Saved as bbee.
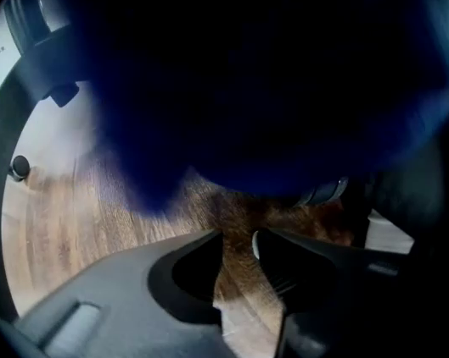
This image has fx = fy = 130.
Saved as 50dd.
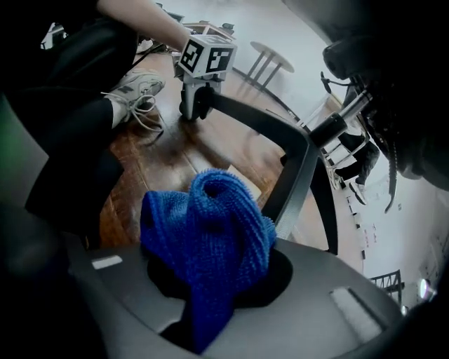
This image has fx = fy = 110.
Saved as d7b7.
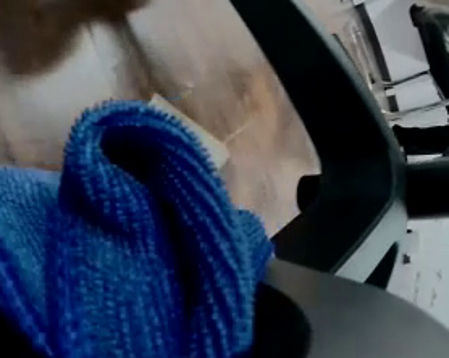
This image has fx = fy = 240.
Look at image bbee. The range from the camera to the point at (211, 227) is 11.5 centimeters.
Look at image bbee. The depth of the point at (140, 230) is 11.2 centimeters.
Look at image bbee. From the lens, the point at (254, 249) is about 10.8 centimeters away.
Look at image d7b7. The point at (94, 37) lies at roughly 15.7 centimeters from the camera.
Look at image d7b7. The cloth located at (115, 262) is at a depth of 6.9 centimeters.
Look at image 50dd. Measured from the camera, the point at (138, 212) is 13.6 centimeters away.
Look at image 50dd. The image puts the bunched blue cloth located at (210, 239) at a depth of 7.0 centimeters.
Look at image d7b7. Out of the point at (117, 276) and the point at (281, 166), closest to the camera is the point at (117, 276).
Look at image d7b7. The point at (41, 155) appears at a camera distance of 13.2 centimeters.
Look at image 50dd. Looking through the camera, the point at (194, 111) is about 24.5 centimeters away.
